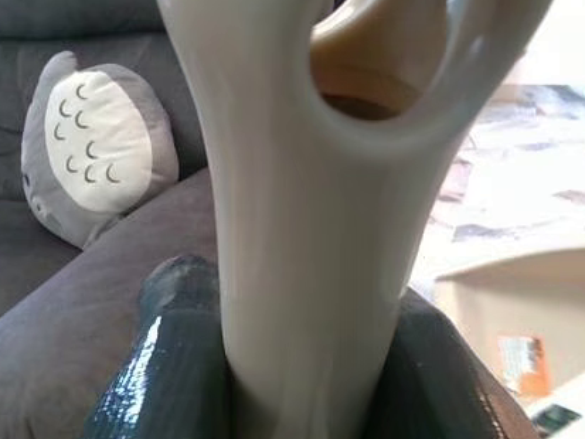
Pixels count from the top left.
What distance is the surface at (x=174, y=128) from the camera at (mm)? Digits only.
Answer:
916
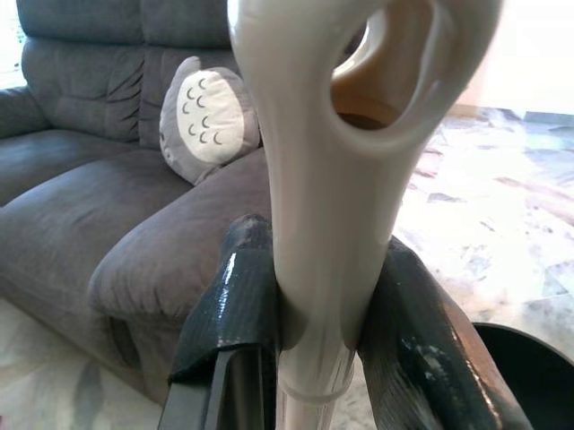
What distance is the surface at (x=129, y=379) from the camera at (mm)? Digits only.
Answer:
770
